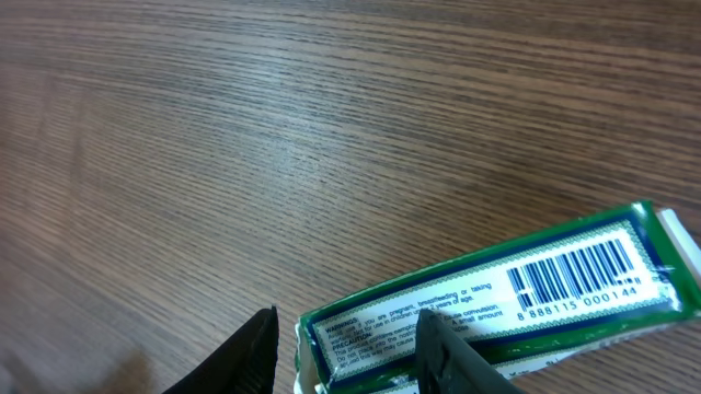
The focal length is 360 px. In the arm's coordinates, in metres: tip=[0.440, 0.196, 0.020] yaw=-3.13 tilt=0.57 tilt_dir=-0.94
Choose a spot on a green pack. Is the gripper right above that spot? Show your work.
Green pack: pixel (565, 290)
Where the gripper would land: (347, 325)
Offset right in the picture ≈ 0.051 m
Offset up in the picture ≈ 0.014 m
Picture right, in the arm's axes = (cos(yaw), sin(yaw)) = (cos(-3.13), sin(-3.13)) = (-1.000, -0.012)
Picture up, in the arm's axes = (-sin(yaw), cos(yaw)) = (0.012, -1.000)
Move = offset right * picture right + offset up * picture up = 0.051 * (-1.000, -0.012) + 0.014 * (0.012, -1.000) = (-0.051, -0.015) m
New position = tip + move = (0.440, 0.196) + (-0.051, -0.015) = (0.389, 0.181) m
Distance to move = sqrt((-0.051)^2 + (-0.015)^2) = 0.053 m
Lined up (within 0.02 m)? 0.053 >= 0.02, so no
